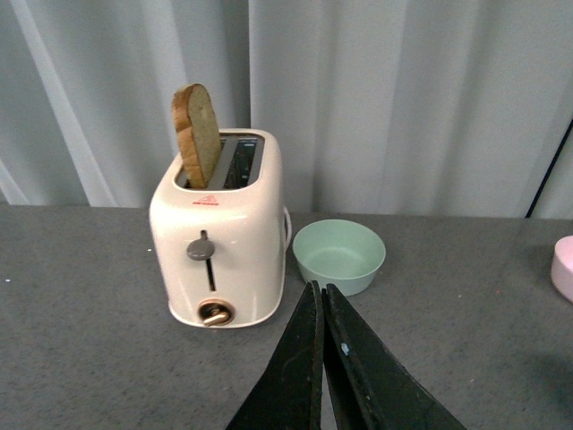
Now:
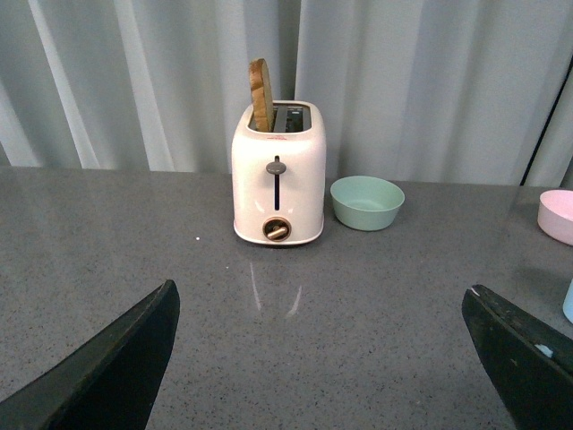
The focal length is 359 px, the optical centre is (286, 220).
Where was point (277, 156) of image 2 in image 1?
[203, 230]
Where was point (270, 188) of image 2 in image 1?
[201, 268]
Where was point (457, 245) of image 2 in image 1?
[451, 317]
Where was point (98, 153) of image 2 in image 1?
[23, 187]
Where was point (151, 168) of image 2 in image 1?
[90, 203]
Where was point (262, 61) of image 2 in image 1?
[193, 88]
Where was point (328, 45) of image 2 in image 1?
[289, 57]
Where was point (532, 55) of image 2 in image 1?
[547, 66]
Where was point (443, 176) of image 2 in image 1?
[437, 208]
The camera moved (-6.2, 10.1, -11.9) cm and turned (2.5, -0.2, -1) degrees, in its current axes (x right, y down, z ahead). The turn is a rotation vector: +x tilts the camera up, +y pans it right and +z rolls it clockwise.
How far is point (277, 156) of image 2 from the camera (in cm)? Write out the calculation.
Match in image 1: (203, 230)
Lens distortion: small
With the camera's turn undone = (203, 230) rotated by (-2.5, 0.2, 1) degrees = (204, 244)
Disparity in y = 244 − 156 = 88 px
Pixels from centre = 244 − 220 = 24 px
Depth = (focal length × move down − pixels from centre × move ahead) / disparity = (359 × 10.1 − 24 × (-11.9)) / 88 = (3625.9 − (-285.6)) / 88 = 3911.5 / 88 = 44.4 cm
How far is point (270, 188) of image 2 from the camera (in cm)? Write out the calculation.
Match in image 1: (201, 268)
Lens distortion: small
With the camera's turn undone = (201, 268) rotated by (-2.5, 0.2, 1) degrees = (201, 283)
Disparity in y = 283 − 188 = 95 px
Pixels from centre = 283 − 220 = 63 px
Depth = (focal length × move down − pixels from centre × move ahead) / disparity = (359 × 10.1 − 63 × (-11.9)) / 95 = (3625.9 − (-749.7)) / 95 = 4375.6 / 95 = 46.1 cm
